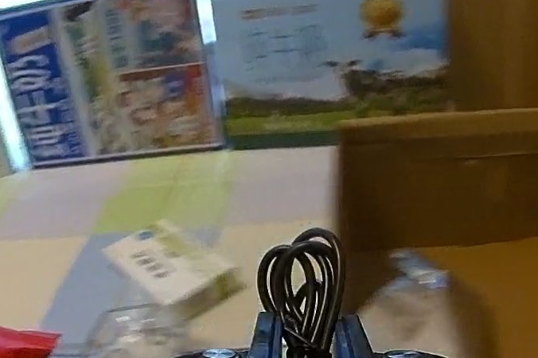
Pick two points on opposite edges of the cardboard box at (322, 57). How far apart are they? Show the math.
True size ≈ 26.9 cm
Edges: (217, 70), (446, 43)
Size in the image = sqrt((446 - 217)^2 + (70 - 43)^2) = 231 px
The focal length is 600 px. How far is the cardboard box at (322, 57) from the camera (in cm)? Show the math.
Distance from the camera = focal length * true size / size in the image = 600 * 26.9 / 231 = 69.9 cm
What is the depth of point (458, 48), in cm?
80.6
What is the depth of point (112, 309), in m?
0.501
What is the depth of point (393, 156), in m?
0.485
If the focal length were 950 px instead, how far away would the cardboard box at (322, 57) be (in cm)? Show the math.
Distance from the camera = focal length * true size / size in the image = 950 * 26.9 / 231 = 110.6 cm
